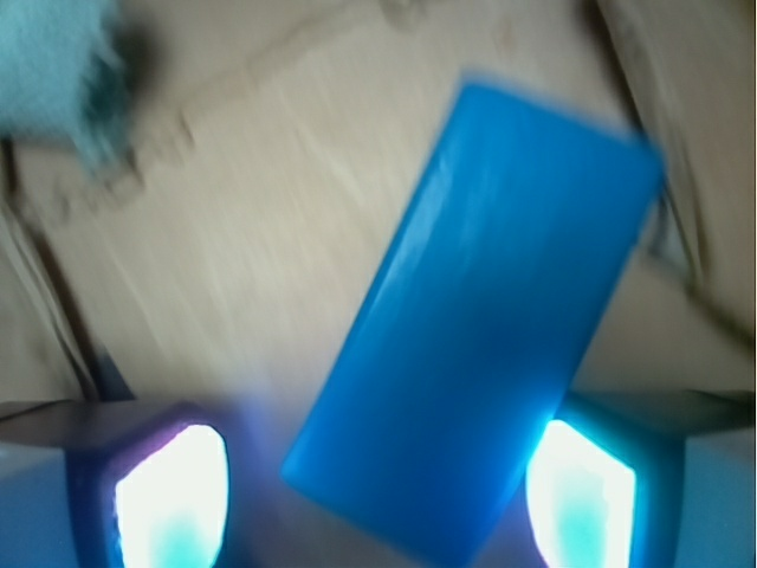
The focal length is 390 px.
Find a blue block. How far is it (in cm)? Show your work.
Position in the image: (473, 318)
Endpoints: (375, 532), (571, 119)
Size in the image = sqrt((571 - 375)^2 + (532 - 119)^2) = 457 px
Physical size: about 6.2 cm
Depth = focal length * physical size / size in the image = 390 * 6.2 / 457 = 5.3 cm
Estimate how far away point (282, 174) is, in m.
0.067
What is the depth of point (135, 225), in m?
0.071
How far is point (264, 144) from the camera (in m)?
0.068
